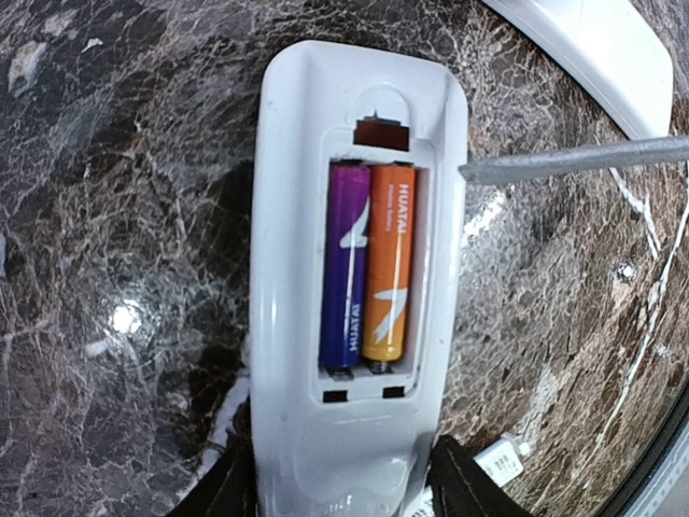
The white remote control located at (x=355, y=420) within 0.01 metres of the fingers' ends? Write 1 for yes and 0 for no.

0

